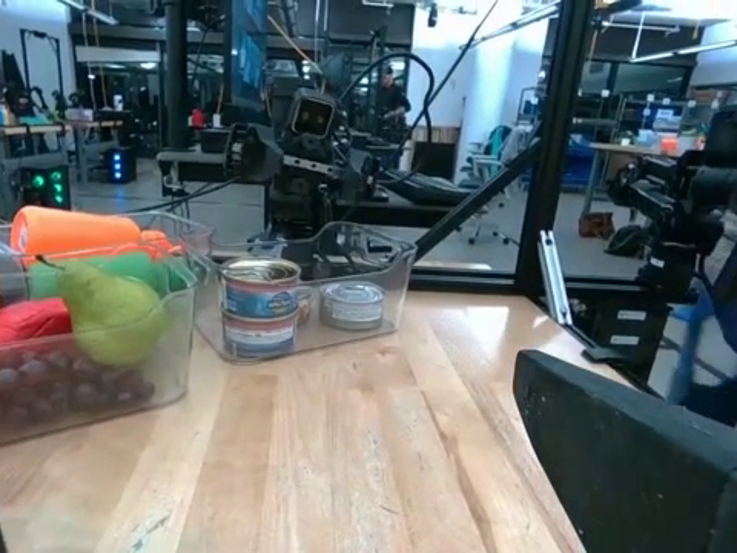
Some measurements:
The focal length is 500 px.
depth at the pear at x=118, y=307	37.6 cm
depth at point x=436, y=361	55.4 cm
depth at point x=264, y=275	52.0 cm
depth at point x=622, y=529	7.9 cm
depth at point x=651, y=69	476.5 cm
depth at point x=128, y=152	460.0 cm
